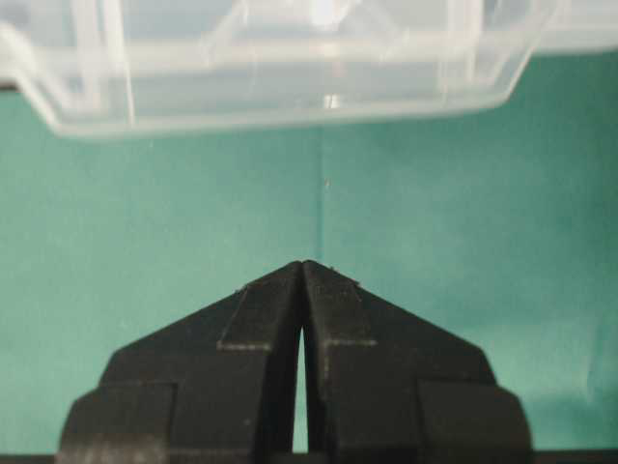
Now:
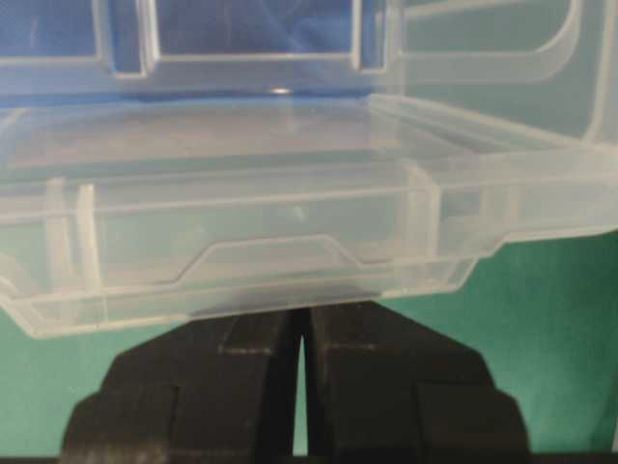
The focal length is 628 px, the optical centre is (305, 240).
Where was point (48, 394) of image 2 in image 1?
[102, 290]
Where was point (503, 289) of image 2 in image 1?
[564, 167]
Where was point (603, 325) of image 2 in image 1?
out of view
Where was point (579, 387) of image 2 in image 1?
out of view
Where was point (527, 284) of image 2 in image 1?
[590, 161]
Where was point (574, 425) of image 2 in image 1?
out of view
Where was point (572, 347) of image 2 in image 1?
out of view
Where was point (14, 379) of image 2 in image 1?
[68, 275]
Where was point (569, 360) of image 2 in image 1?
out of view
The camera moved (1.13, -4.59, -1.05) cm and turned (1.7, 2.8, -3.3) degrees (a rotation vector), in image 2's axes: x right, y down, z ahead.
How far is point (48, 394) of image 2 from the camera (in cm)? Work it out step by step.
In image 1: (102, 290)
Lens distortion: small
With the camera's turn undone = (102, 290) rotated by (-1.7, -2.8, 3.3) degrees = (64, 297)
Parallax in y = 297 - 394 = -97 px
Pixels from centre = 297 - 240 = 57 px
Depth = (focal length * move down - pixels from centre * move ahead) / parallax = (628 * (-4.59) - 57 * (-1.05)) / (-97) = (-2882.52 - (-59.85)) / (-97) = -2822.67 / (-97) = 29.1 cm
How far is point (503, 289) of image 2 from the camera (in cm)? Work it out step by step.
In image 1: (564, 167)
Lens distortion: small
With the camera's turn undone = (564, 167) rotated by (-1.7, -2.8, 3.3) degrees = (531, 201)
Parallax in y = 201 - 289 = -88 px
Pixels from centre = 201 - 240 = -39 px
Depth = (focal length * move down - pixels from centre * move ahead) / parallax = (628 * (-4.59) - (-39) * (-1.05)) / (-88) = (-2882.52 - 40.95) / (-88) = -2923.47 / (-88) = 33.2 cm
